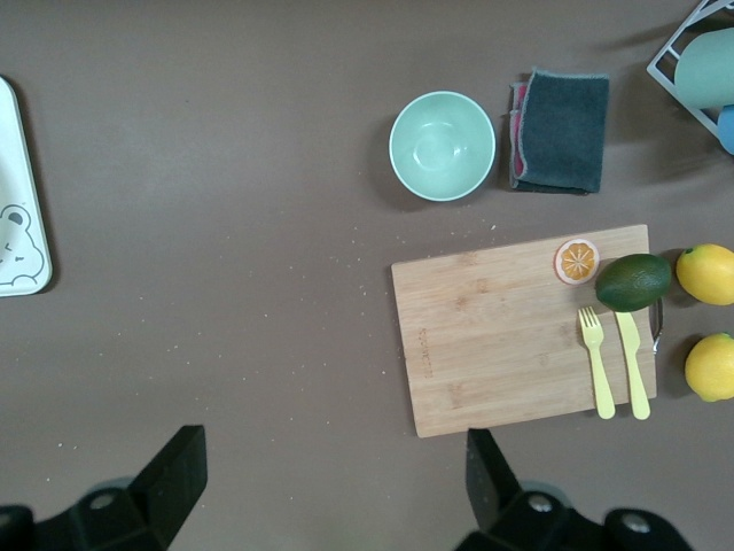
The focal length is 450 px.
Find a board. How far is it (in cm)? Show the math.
Location: (505, 333)
Opposite edges: (517, 245), (545, 417)
Apparent size = sqrt((545 - 517)**2 + (417 - 245)**2) = 174 px
Actual size ~ 23.5 cm
Distance from the camera = focal length * actual size / apparent size = 450 * 23.5 / 174 = 60.8 cm
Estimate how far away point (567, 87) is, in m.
0.522
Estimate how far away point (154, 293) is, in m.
0.569
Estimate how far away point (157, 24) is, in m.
0.520
